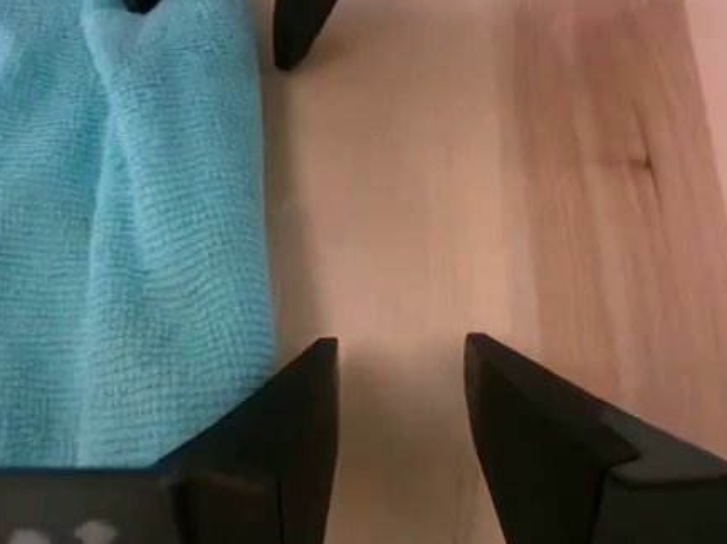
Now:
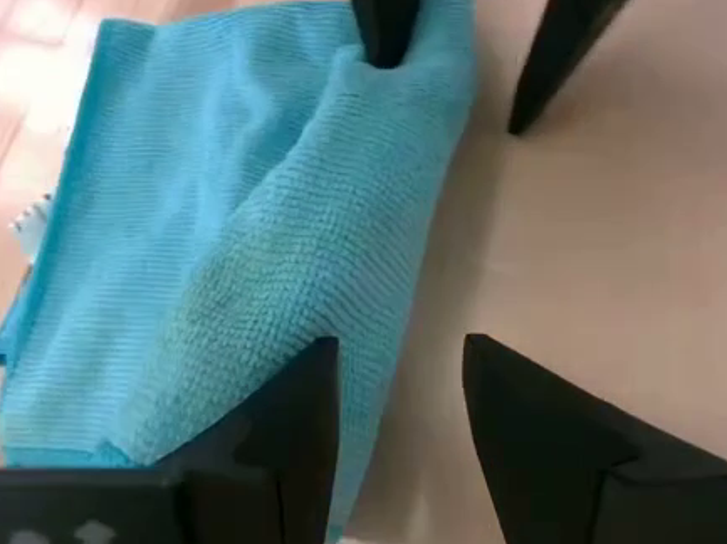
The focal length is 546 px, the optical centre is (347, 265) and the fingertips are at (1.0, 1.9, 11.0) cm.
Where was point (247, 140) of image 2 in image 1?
out of view
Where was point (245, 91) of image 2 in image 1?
out of view
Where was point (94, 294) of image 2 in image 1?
out of view
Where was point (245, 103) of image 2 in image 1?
out of view
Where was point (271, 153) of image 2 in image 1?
[15, 101]
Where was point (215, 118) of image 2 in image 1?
out of view
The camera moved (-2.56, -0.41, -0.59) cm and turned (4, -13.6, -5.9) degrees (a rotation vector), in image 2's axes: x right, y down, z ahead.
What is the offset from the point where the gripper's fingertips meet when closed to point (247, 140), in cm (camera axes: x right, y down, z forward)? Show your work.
Match in image 1: out of view, so can't triangulate
Depth ≈ 15.7 cm
Right of the camera = (x - centre x) * depth / focal length = (247 - 347) * 15.7 / 546 = -2.9 cm
Down from the camera = (y - centre y) * depth / focal length = (140 - 265) * 15.7 / 546 = -3.6 cm
Offset = (right, down, depth) - fingertips = (-2.9, -3.6, 15.7) - (1.0, 1.9, 11.0) = (-3.9, -5.5, 4.7) cm
Would the fingertips close on that exact spot? no
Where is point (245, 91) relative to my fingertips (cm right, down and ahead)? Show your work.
Match in image 1: out of view, so can't triangulate
Depth ≈ 16.6 cm
Right of the camera = (x - centre x) * depth / focal length = (245 - 347) * 16.6 / 546 = -3.1 cm
Down from the camera = (y - centre y) * depth / focal length = (91 - 265) * 16.6 / 546 = -5.3 cm
Offset = (right, down, depth) - fingertips = (-3.1, -5.3, 16.6) - (1.0, 1.9, 11.0) = (-4.1, -7.2, 5.6) cm
Would the fingertips close on that exact spot? no
